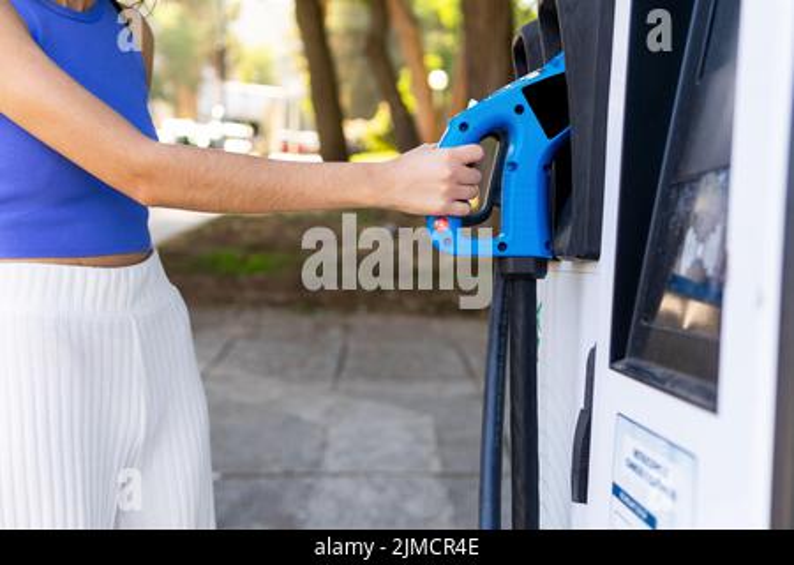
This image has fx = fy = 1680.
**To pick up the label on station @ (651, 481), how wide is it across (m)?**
0.11

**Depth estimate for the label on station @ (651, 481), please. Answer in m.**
1.56

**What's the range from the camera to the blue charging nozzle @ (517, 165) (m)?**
1.79

